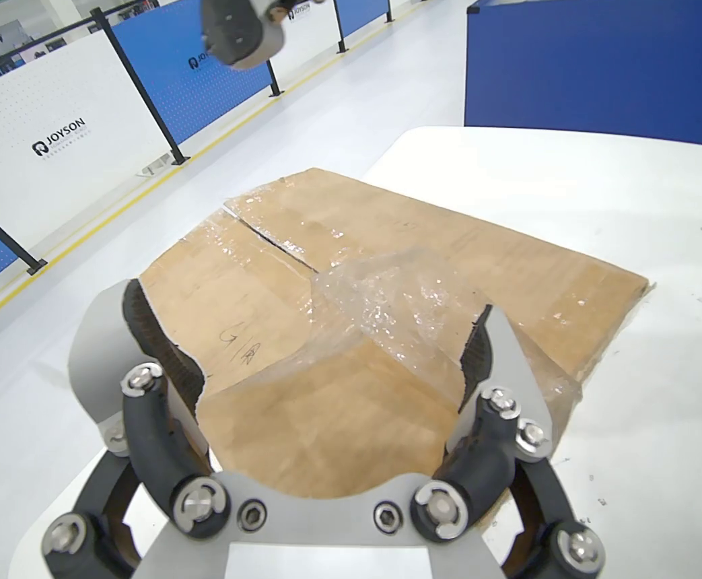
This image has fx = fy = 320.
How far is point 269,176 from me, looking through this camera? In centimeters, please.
216.1 cm
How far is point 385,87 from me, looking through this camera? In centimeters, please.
292.0 cm
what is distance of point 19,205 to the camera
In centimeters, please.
180.6 cm
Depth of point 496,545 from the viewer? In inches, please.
9.4 in
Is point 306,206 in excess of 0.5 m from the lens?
no
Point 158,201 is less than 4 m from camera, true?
yes
